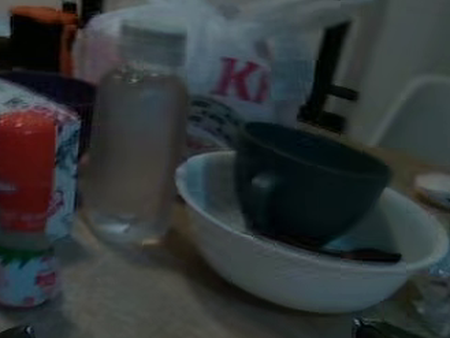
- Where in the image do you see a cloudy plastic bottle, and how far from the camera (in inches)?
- (136, 134), 14.6 inches
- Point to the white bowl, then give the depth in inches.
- (301, 279), 13.0 inches
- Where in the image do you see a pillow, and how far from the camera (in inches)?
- I don't see a pillow.
